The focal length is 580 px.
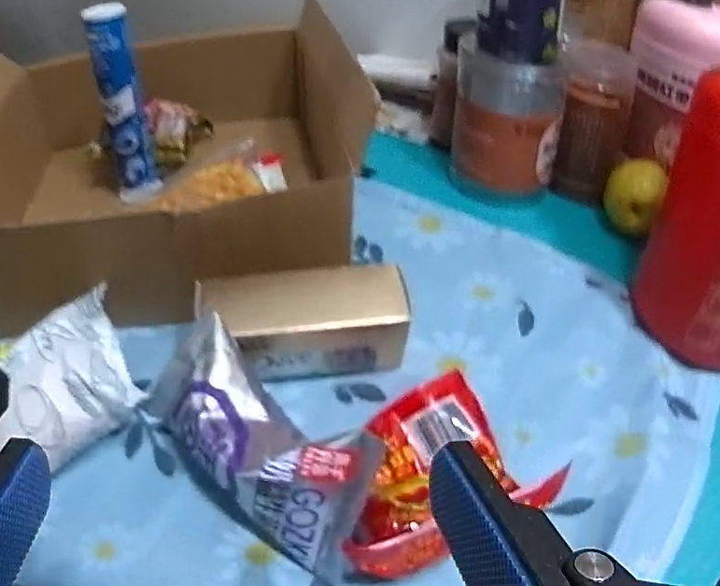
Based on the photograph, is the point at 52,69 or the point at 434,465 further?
the point at 52,69

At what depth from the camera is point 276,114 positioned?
482 millimetres

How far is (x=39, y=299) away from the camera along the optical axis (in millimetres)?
279

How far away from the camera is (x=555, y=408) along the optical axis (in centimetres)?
27.9

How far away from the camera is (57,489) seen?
228 mm

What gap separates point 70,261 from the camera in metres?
0.263

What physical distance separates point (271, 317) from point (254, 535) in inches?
3.89

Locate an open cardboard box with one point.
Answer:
[159, 256]

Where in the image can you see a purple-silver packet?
(252, 452)

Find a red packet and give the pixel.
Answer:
[411, 471]

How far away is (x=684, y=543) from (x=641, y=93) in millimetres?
306

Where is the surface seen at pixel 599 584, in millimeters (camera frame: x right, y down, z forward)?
(38, 43, 74)

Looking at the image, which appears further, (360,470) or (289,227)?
(289,227)

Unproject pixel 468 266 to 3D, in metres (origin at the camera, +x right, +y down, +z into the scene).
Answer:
(0.069, -0.016, 0.359)

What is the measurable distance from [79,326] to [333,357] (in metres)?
0.122

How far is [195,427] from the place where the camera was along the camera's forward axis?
221mm

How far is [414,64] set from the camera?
559 millimetres

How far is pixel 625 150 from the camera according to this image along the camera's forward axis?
0.407m

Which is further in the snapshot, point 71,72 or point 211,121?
point 211,121

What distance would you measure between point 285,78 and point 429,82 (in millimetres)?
144
